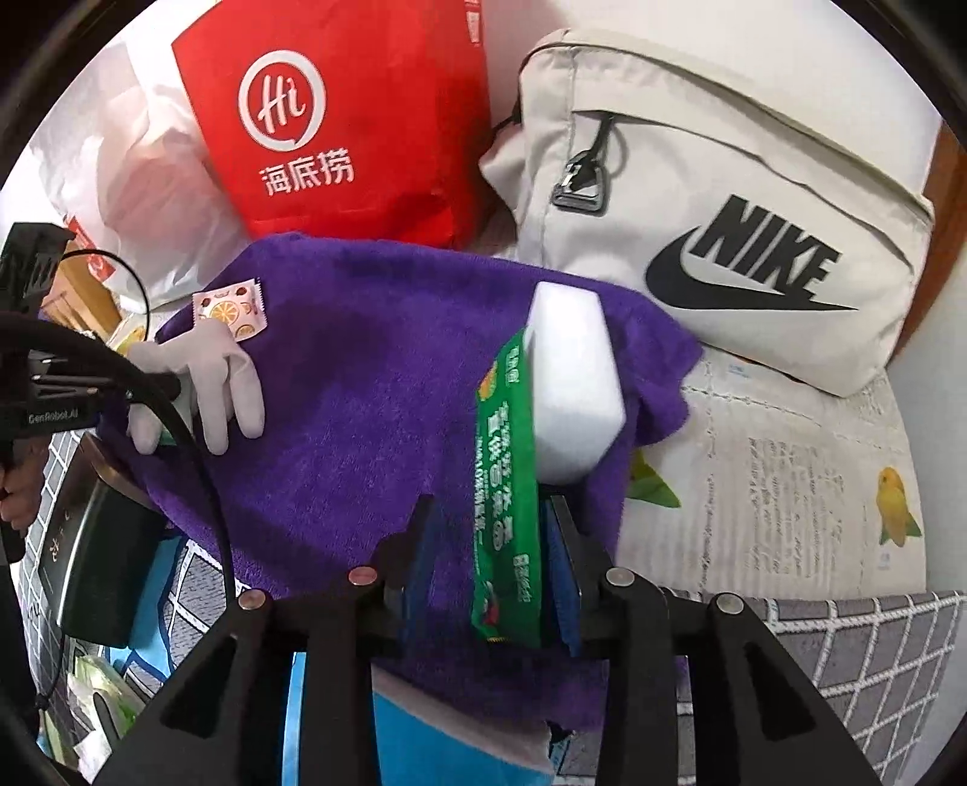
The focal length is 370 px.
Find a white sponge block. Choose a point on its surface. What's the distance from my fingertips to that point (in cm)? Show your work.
Where the fingertips would meet: pixel (494, 514), depth ≈ 12.9 cm
White sponge block: pixel (575, 375), depth ≈ 13.2 cm
Ahead = object depth - fingertip depth = 13.2 - 12.9 = 0.3 cm
Right of the fingertips ≈ 2.9 cm
Down from the fingertips ≈ -4.9 cm
Total distance = √(ahead² + right² + down²) = √(0.3² + 2.9² + (-4.9)²) = 5.7 cm
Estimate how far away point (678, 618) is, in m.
0.067
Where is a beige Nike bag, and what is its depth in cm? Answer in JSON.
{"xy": [726, 200], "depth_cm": 14.3}
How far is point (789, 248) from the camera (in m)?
0.140
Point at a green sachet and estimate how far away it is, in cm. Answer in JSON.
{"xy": [505, 484], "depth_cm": 13.3}
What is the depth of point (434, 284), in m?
0.232
